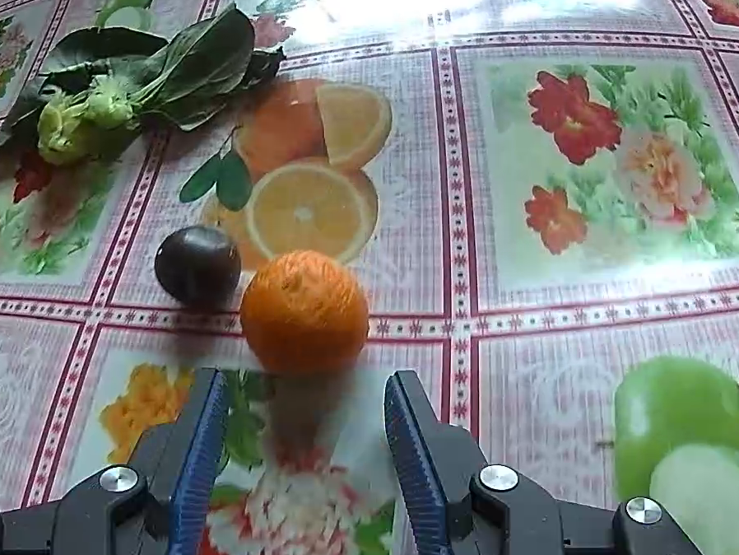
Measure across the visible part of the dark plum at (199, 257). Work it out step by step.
Real size ~ 2.7 cm
Opposite edges: (187, 308), (207, 226)
Apparent size = sqrt((207 - 187)**2 + (308 - 226)**2) = 84 px
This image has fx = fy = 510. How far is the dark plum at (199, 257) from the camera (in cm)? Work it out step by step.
Depth = focal length * real size / apparent size = 510 * 2.7 / 84 = 16.4 cm
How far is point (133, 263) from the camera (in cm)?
18.3
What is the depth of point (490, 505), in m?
0.072
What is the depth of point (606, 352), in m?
0.117
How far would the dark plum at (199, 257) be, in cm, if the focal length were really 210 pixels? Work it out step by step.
Depth = focal length * real size / apparent size = 210 * 2.7 / 84 = 6.8 cm
